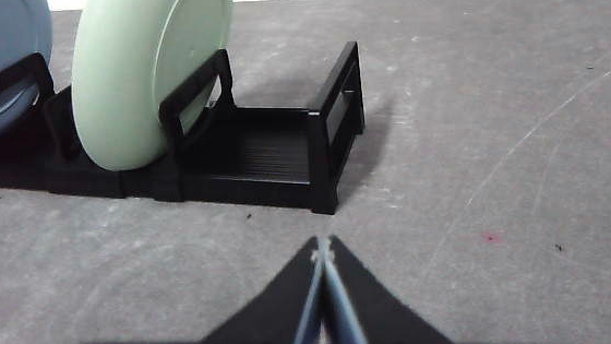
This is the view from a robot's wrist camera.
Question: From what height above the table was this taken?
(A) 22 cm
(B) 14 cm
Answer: (A) 22 cm

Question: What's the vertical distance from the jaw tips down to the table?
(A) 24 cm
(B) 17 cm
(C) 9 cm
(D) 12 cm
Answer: (D) 12 cm

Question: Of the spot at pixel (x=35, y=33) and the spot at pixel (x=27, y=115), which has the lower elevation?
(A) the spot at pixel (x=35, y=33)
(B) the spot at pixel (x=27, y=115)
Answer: (B) the spot at pixel (x=27, y=115)

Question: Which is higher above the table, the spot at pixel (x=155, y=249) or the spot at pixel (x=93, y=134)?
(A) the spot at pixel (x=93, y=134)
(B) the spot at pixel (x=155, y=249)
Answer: (A) the spot at pixel (x=93, y=134)

